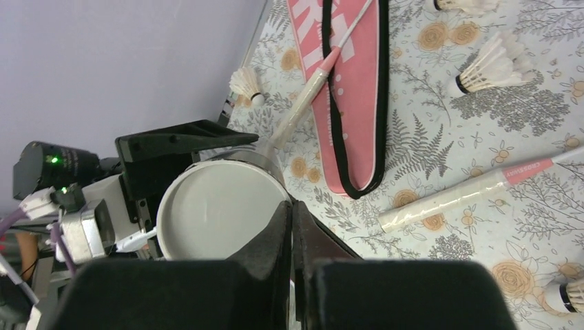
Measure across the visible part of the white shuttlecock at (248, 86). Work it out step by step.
True span ≈ 5.1 cm
Endpoints: (235, 92), (257, 84)
Span in the image = √((257 - 235)² + (92 - 84)²) = 23 px
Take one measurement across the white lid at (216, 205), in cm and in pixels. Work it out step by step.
True span ≈ 6.5 cm
Endpoints: (163, 254), (258, 168)
Span in the image = √((258 - 163)² + (254 - 168)²) = 128 px
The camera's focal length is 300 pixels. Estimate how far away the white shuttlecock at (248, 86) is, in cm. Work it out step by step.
Distance = focal length × true span / span in the image = 300 × 5.1 / 23 = 66.5 cm
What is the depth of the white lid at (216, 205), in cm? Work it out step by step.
Distance = focal length × true span / span in the image = 300 × 6.5 / 128 = 15.2 cm
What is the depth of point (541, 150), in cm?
32.9
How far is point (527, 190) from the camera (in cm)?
33.5
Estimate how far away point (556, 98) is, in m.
0.32
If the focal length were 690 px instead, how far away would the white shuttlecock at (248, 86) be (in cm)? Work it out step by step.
Distance = focal length × true span / span in the image = 690 × 5.1 / 23 = 153.0 cm
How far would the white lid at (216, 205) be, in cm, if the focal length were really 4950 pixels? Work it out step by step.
Distance = focal length × true span / span in the image = 4950 × 6.5 / 128 = 251.4 cm
